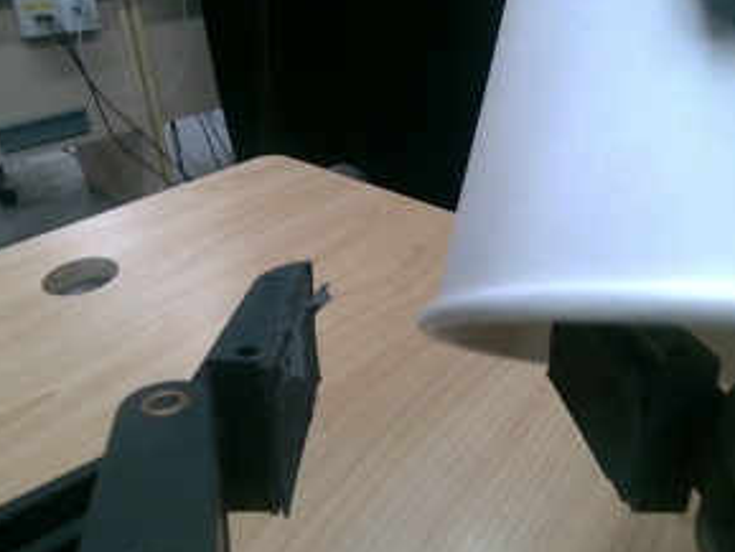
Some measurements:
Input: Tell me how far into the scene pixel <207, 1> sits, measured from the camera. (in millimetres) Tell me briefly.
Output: Looking through the camera, pixel <207, 1> is about 1342mm away.
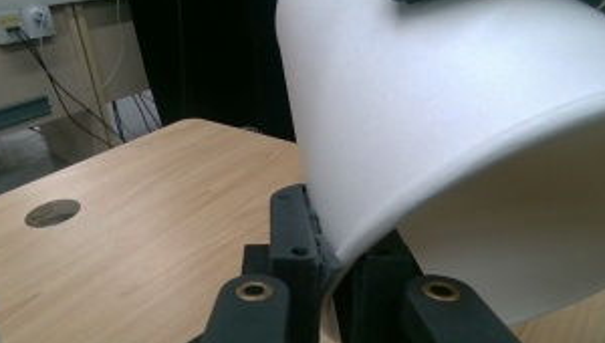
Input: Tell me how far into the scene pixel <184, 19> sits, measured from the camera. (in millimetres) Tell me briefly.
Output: Looking through the camera, pixel <184, 19> is about 1383mm away.
